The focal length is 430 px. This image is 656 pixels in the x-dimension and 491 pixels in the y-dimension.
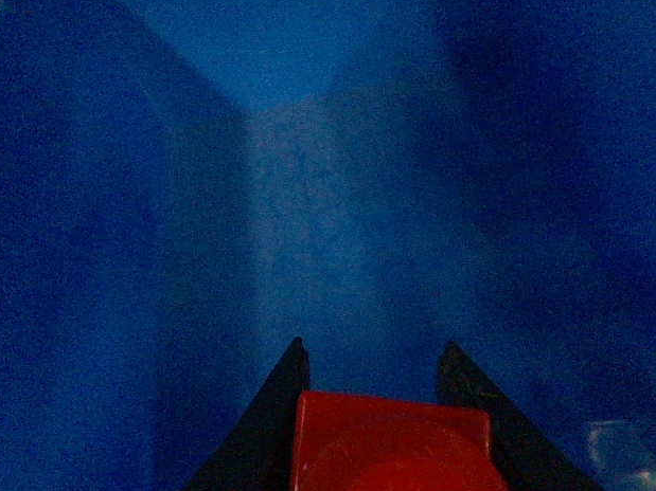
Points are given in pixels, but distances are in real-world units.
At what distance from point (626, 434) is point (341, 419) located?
25.4 cm

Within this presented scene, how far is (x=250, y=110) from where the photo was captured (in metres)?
0.41

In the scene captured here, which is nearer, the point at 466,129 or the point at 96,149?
the point at 96,149

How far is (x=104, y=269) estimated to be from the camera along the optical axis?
0.835 ft

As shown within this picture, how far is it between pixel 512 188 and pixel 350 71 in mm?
180

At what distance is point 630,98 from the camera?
0.801 ft

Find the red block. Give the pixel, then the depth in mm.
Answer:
(395,444), 64 mm

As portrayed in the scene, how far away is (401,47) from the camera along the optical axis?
0.38 metres

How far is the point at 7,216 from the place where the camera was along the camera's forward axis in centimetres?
19.1

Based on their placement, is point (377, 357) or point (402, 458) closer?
point (402, 458)

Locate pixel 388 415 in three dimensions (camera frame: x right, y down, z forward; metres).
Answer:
(0.010, 0.029, 0.071)

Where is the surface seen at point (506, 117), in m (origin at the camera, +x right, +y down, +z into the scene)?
(0.154, -0.111, 0.367)

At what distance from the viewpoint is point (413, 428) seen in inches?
2.62

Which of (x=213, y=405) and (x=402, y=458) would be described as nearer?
(x=402, y=458)

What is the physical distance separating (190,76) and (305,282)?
0.679 ft

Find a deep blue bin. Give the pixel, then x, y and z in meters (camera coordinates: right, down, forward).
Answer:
(116,258), at (-0.135, 0.009, 0.268)

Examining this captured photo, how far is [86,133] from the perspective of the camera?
0.26m

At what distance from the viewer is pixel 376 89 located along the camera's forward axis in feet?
1.31

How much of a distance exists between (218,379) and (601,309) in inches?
10.26
